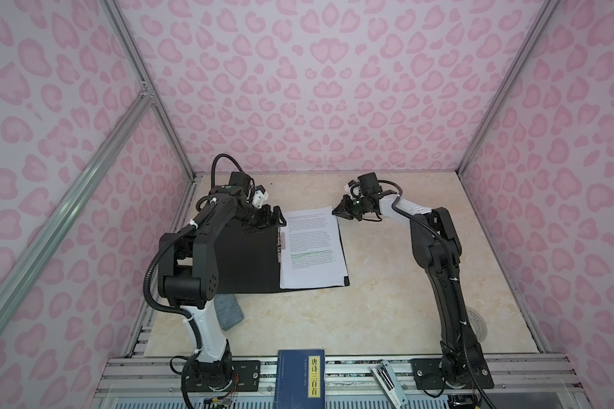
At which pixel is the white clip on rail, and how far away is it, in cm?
(383, 370), 73.7 cm
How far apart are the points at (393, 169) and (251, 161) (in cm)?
62.4
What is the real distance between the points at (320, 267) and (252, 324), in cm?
27.3
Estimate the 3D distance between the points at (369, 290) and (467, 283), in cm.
32.0
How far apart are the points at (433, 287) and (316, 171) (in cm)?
71.3
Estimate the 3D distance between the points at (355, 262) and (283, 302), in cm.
27.3
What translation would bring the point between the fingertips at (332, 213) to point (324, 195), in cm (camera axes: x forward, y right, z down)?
8.7, -2.6, -6.8
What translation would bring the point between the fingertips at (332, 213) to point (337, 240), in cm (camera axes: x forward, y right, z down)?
-6.6, 1.3, 9.4
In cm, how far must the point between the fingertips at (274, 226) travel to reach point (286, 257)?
11.9
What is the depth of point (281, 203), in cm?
112.5
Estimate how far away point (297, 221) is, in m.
1.064
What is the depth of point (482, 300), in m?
0.885
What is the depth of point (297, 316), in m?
0.852
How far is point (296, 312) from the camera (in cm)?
86.0
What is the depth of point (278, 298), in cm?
88.3
